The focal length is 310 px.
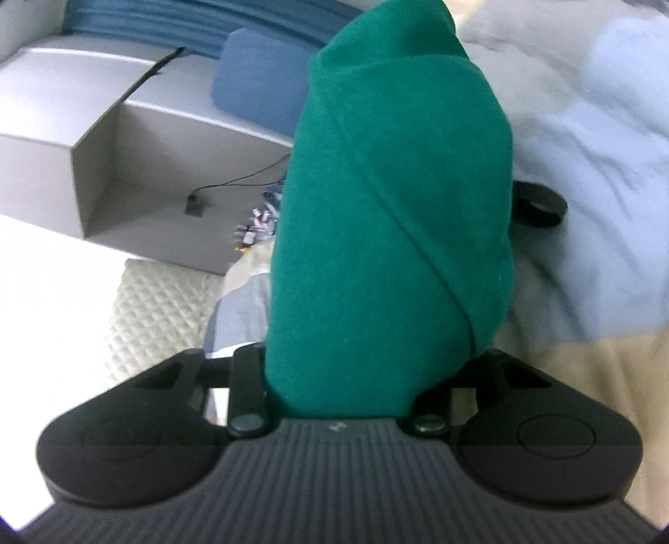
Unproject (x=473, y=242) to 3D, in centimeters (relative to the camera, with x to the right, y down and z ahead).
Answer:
(3.4, -0.3, 7.2)

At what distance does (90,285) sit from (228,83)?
97.9 cm

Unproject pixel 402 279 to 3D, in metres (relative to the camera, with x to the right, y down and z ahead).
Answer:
(0.014, 0.005, 0.068)

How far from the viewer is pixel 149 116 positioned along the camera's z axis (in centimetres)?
100.7

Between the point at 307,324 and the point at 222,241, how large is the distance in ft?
4.512

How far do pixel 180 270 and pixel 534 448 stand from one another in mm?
1240

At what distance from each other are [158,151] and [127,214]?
12.33 inches

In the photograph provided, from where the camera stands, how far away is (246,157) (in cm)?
126.8

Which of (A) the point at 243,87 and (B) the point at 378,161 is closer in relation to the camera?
(B) the point at 378,161

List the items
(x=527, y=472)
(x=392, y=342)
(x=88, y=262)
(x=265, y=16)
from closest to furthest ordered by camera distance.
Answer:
(x=527, y=472) → (x=392, y=342) → (x=88, y=262) → (x=265, y=16)

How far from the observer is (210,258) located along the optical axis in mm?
1253

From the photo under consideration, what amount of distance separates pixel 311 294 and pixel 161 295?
1135 millimetres

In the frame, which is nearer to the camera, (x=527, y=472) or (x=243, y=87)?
(x=527, y=472)

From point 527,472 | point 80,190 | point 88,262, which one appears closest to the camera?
point 527,472

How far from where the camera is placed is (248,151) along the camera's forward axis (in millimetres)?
1252

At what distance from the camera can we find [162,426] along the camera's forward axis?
4.9 cm

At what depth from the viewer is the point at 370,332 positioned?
0.068 meters

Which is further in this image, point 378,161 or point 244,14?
point 244,14

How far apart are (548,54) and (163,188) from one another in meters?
1.547

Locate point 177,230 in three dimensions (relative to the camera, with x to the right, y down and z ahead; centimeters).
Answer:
(-71.9, -11.2, 124.9)

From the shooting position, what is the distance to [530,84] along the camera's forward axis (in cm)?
17.7

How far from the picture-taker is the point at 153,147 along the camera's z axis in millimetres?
1126

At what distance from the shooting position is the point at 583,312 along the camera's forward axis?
0.125 metres
